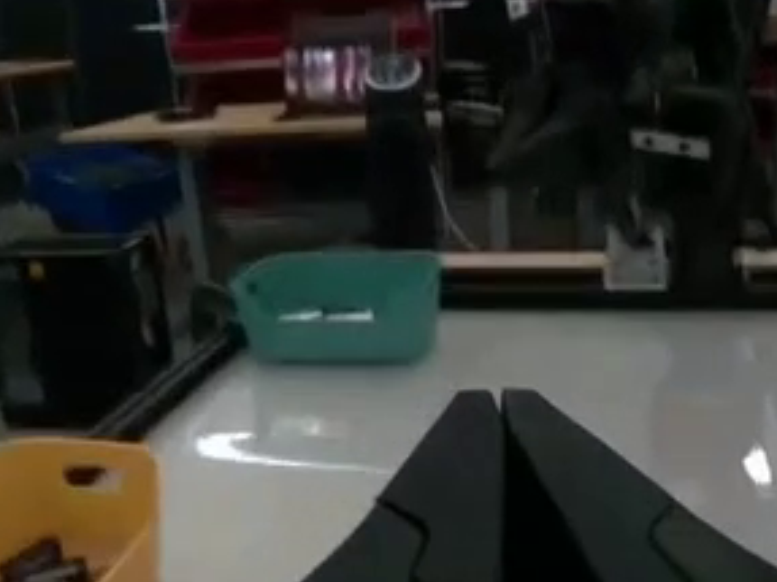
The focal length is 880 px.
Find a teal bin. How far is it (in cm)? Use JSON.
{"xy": [345, 328], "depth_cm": 63.8}
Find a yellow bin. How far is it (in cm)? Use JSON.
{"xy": [69, 488], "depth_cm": 42.7}
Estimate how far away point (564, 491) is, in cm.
7.7
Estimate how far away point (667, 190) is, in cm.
50.2
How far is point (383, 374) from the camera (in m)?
0.630
